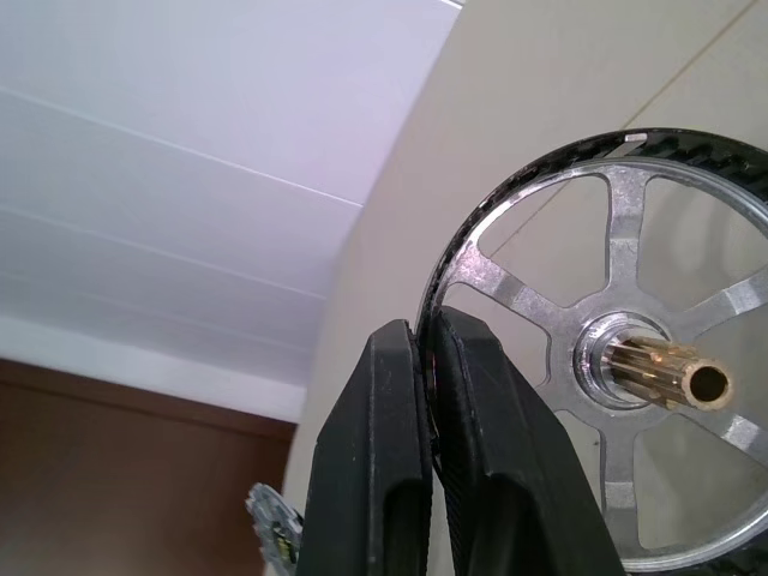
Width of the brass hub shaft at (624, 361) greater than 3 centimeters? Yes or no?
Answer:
No
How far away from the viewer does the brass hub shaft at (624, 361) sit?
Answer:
It's roughly 0.086 meters from the lens.
